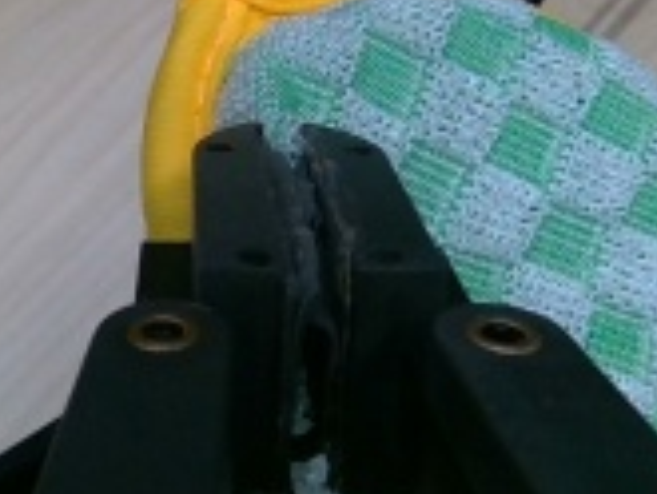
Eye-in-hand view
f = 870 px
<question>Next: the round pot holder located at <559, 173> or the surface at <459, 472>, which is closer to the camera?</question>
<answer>the surface at <459, 472></answer>
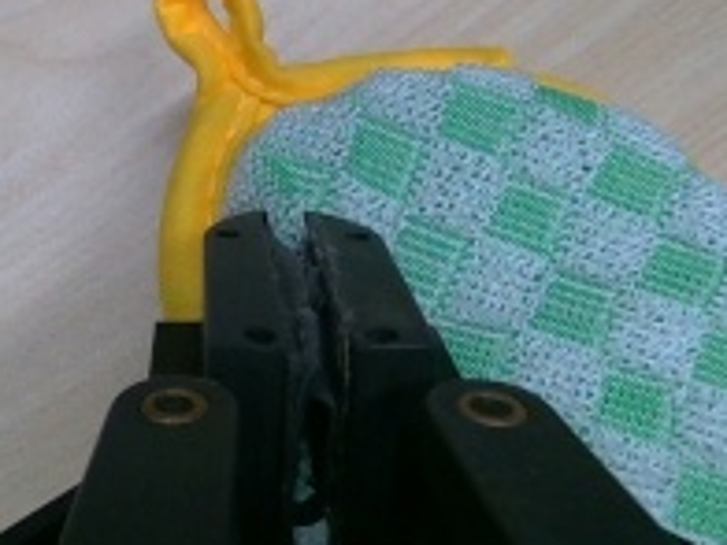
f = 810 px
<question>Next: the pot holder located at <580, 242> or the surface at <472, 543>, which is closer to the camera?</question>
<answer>the surface at <472, 543></answer>
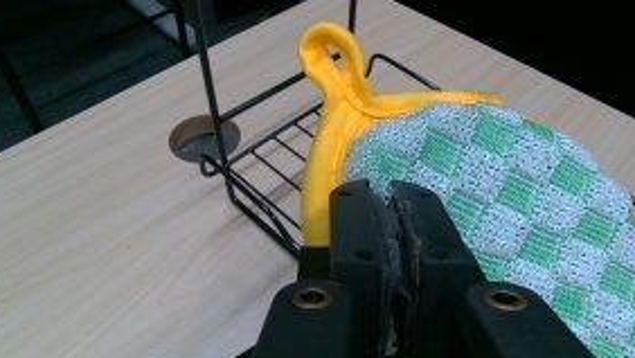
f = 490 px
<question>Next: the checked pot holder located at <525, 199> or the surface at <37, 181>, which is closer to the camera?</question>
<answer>the checked pot holder located at <525, 199></answer>
